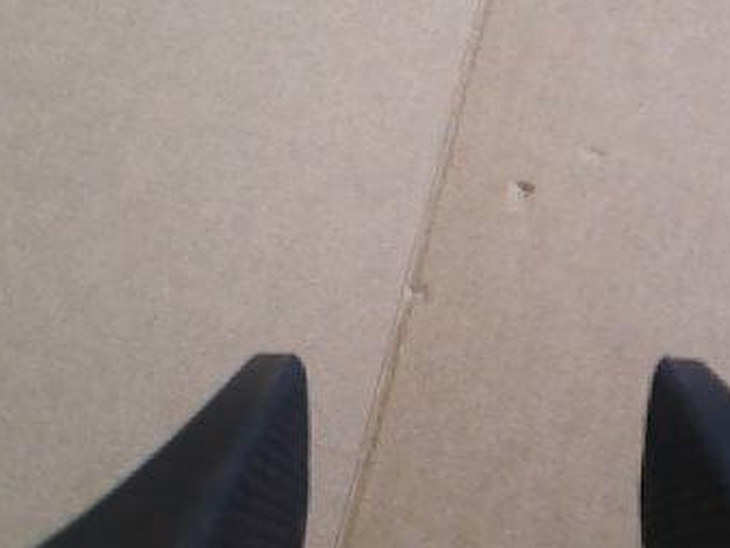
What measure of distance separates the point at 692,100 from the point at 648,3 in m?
0.032

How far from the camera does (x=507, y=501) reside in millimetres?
265

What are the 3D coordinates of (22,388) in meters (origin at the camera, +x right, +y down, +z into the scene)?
(-0.084, 0.028, 0.281)

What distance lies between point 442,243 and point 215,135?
0.071 metres

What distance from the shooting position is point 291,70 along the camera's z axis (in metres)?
0.306

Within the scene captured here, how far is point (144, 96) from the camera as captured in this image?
0.304 m

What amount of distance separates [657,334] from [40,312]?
0.157 meters

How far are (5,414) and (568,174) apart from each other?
6.08 inches

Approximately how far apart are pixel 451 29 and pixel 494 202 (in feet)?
0.178

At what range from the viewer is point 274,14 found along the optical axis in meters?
0.310

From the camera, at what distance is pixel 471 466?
0.881 feet

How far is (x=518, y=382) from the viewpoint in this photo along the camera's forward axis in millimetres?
273

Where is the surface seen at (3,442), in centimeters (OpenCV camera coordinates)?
(-8.7, 4.0, 27.7)

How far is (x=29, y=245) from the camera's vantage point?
0.293 metres

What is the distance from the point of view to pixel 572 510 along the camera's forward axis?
0.859ft

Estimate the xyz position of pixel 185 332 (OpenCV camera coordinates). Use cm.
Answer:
(-4.6, 1.5, 28.6)

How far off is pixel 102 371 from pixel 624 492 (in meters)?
0.133

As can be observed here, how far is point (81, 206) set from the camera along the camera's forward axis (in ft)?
0.970
